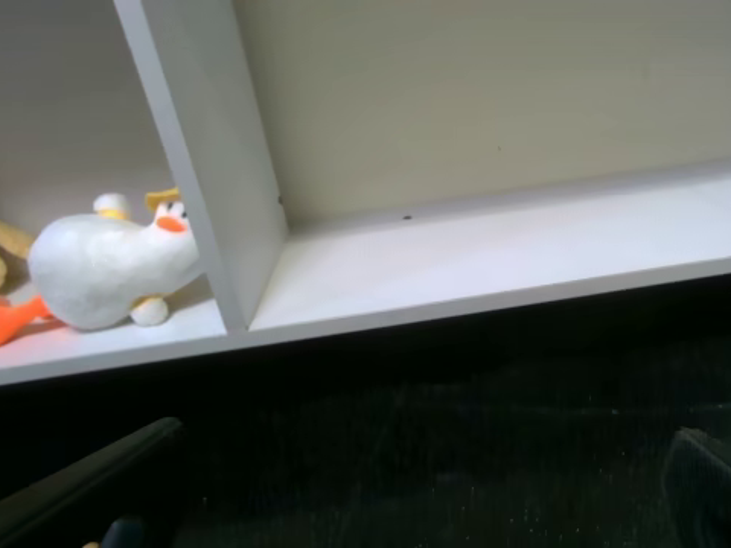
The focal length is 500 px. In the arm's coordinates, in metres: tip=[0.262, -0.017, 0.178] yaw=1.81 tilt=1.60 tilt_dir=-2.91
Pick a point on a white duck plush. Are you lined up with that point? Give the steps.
White duck plush: at (104, 267)
Spot straight below the gripper: below the picture
Offset right in the picture ≈ -0.205 m
Offset up in the picture ≈ 0.190 m
Picture right, in the arm's axes = (cos(yaw), sin(yaw)) = (cos(1.81), sin(1.81)) = (-0.237, 0.972)
Picture up, in the arm's axes = (-sin(yaw), cos(yaw)) = (-0.972, -0.237)
Move = offset right · picture right + offset up · picture up = -0.205 · (-0.237, 0.972) + 0.190 · (-0.972, -0.237) = (-0.136, -0.244) m
Goal = tip + move = (0.262, -0.017) + (-0.136, -0.244) = (0.126, -0.261) m
Length of the move = √((-0.136)² + (-0.244)²) = 0.279 m
Lined up (within 0.02 m)? 0.279 ≥ 0.02, so no
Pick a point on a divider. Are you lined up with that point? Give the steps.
Divider: at (203, 168)
Spot straight below the gripper: below the picture
Offset right in the picture ≈ -0.124 m
Offset up in the picture ≈ 0.191 m
Picture right, in the arm's axes = (cos(yaw), sin(yaw)) = (cos(1.81), sin(1.81)) = (-0.237, 0.972)
Picture up, in the arm's axes = (-sin(yaw), cos(yaw)) = (-0.972, -0.237)
Move = offset right · picture right + offset up · picture up = -0.124 · (-0.237, 0.972) + 0.191 · (-0.972, -0.237) = (-0.156, -0.166) m
Goal = tip + move = (0.262, -0.017) + (-0.156, -0.166) = (0.106, -0.183) m
Length of the move = √((-0.156)² + (-0.166)²) = 0.228 m
Lined up (within 0.02 m)? 0.228 ≥ 0.02, so no
